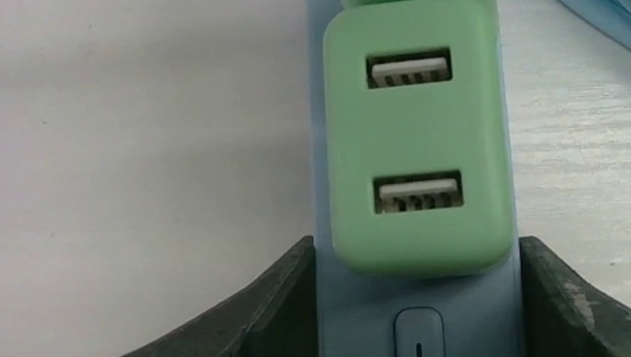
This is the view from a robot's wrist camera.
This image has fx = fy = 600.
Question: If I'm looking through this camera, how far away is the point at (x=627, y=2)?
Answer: That's 13 cm.

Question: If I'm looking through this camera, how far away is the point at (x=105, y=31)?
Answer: That's 19 cm.

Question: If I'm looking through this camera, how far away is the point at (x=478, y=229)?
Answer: That's 9 cm.

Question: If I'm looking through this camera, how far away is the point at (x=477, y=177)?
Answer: That's 9 cm.

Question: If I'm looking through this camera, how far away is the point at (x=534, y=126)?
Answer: That's 15 cm.

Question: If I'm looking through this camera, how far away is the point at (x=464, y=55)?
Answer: That's 9 cm.

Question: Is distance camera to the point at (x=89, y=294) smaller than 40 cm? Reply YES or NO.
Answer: YES.

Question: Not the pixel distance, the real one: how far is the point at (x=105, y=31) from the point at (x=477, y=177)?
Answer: About 14 cm, straight-line.

